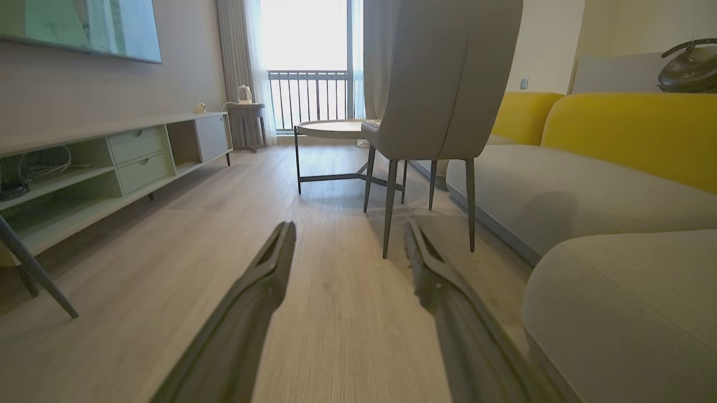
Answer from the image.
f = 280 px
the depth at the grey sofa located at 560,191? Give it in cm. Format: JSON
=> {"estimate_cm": 91.2}
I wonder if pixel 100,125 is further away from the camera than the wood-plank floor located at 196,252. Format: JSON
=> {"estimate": true}
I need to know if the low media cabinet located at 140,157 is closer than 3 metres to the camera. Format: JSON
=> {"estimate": true}
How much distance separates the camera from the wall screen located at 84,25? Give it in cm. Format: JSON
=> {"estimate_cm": 137.6}
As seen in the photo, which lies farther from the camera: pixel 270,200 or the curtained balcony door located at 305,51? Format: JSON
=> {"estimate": "curtained balcony door located at 305,51"}
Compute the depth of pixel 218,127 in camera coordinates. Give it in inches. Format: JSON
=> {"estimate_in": 91.5}
